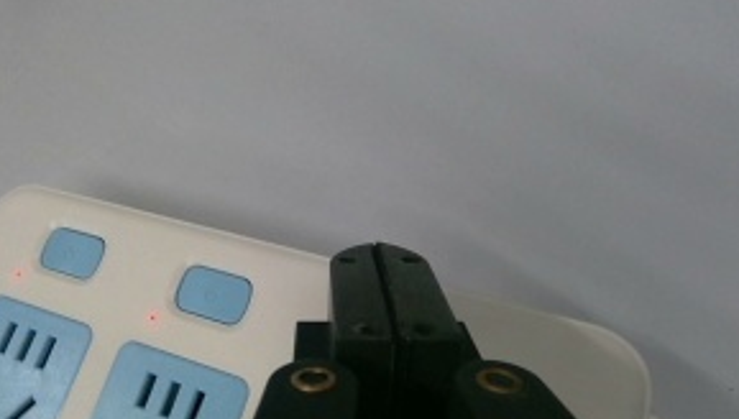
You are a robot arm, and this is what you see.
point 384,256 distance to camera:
10 centimetres
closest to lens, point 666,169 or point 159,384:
point 159,384
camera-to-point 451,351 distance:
7 centimetres
